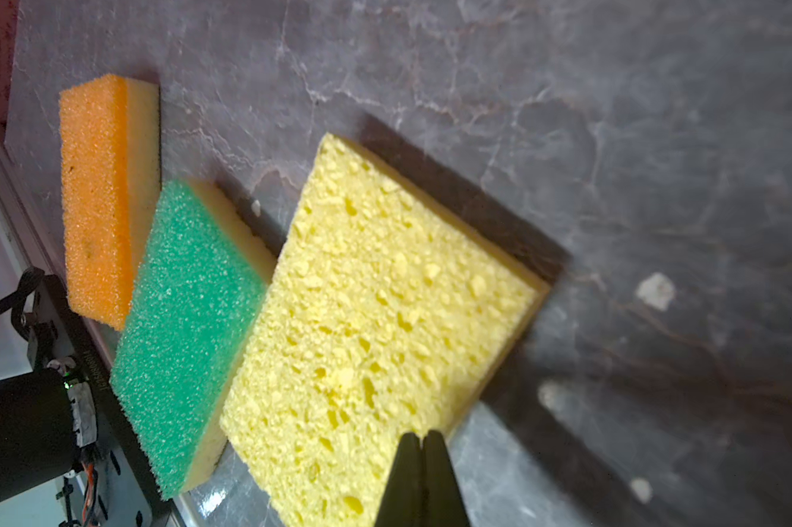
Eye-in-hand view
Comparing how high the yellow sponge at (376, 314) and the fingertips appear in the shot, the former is higher.
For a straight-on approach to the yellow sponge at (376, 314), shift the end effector 0.9 centimeters left and 1.8 centimeters up.
